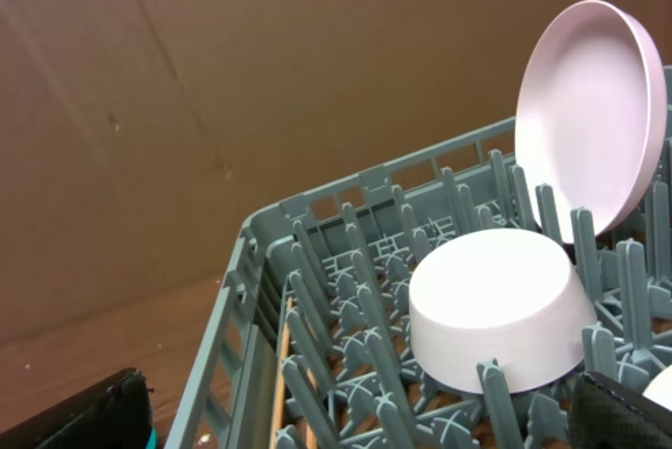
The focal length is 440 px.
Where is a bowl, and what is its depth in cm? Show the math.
Pixel: (500, 302)
Edges: (410, 311), (593, 311)
Size in the image = 593 - 410 = 183 px
True size ≈ 10.6 cm
Depth = focal length * true size / size in the image = 440 * 10.6 / 183 = 25.5 cm
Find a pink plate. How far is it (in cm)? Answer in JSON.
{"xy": [590, 104], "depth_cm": 36.0}
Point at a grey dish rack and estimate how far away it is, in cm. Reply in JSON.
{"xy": [333, 262], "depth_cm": 51.5}
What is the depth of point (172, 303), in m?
0.614
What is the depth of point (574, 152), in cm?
37.6
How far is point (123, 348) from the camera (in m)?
0.544
